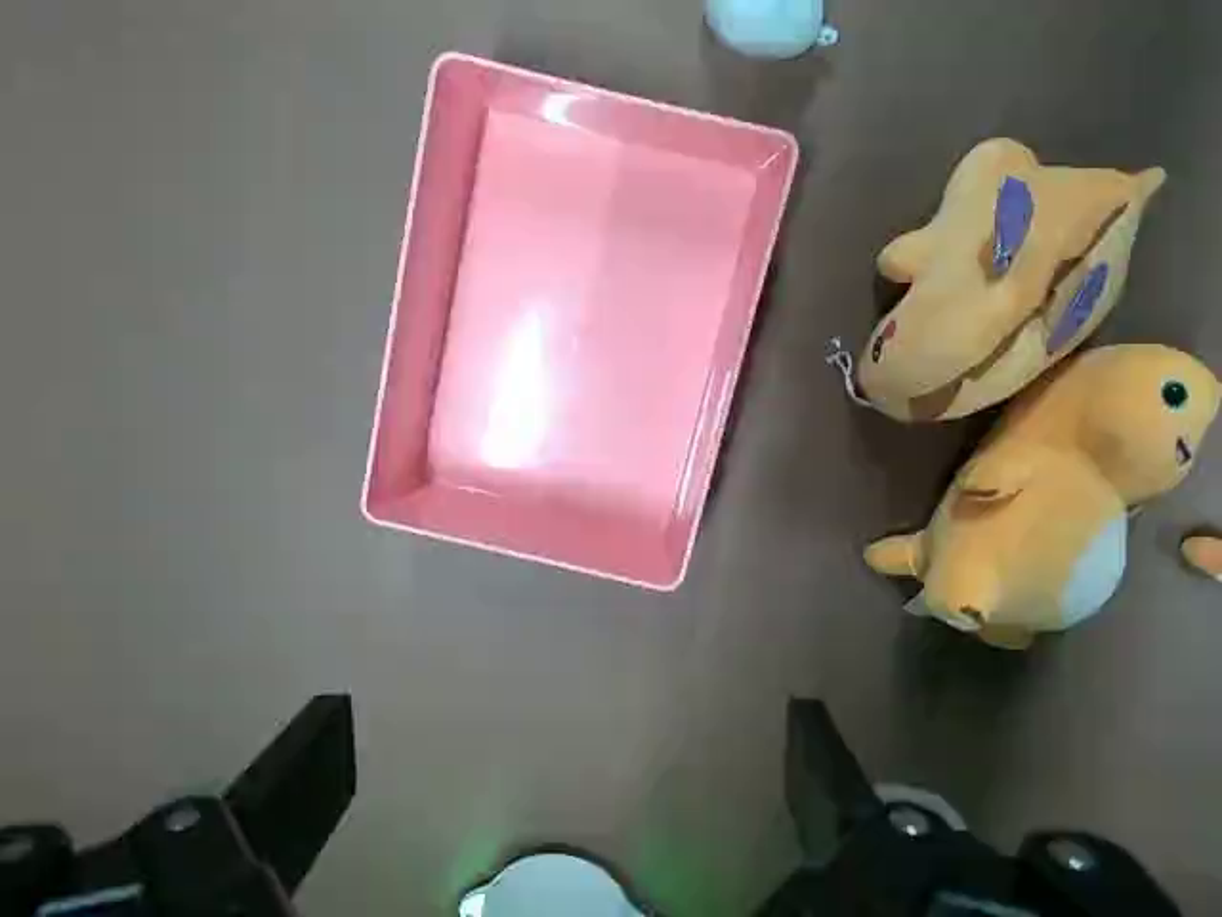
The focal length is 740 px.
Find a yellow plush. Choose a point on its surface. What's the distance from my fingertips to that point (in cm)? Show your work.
Where the fingertips would meet: at (575, 709), depth ≈ 15.6 cm
Yellow plush: at (1016, 558), depth ≈ 50.5 cm
Forward = object depth - fingertip depth = 50.5 - 15.6 = 34.9 cm
Right of the fingertips ≈ 28.4 cm
Down from the fingertips ≈ 1.1 cm
Distance = sqrt(forward^2 + right^2 + down^2) = sqrt(34.9^2 + 28.4^2 + 1.1^2) = 45.0 cm
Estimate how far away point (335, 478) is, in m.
0.638
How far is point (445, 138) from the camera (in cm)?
50.7
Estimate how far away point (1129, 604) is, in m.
0.637
